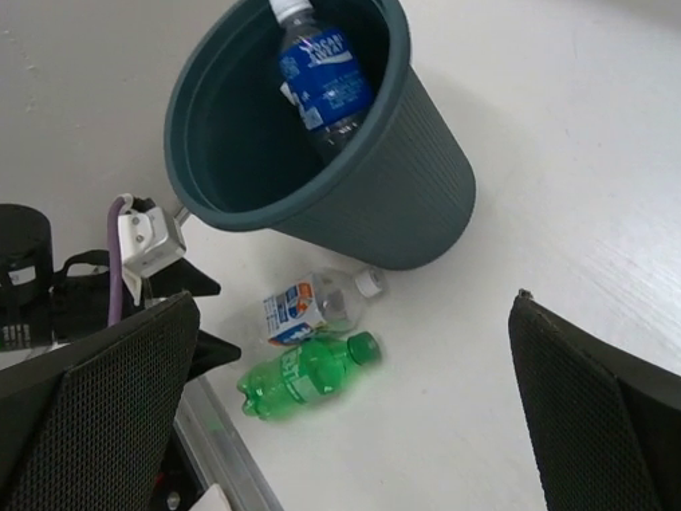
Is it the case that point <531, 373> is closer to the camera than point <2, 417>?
no
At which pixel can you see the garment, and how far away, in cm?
I don't see the garment anywhere in the frame.
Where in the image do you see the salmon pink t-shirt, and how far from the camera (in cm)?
I'd need a view that shows the salmon pink t-shirt, and this one doesn't.
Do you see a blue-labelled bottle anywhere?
yes
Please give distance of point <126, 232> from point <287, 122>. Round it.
Looks like 21 centimeters.
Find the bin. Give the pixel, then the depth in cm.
<388, 169>, 39 centimeters
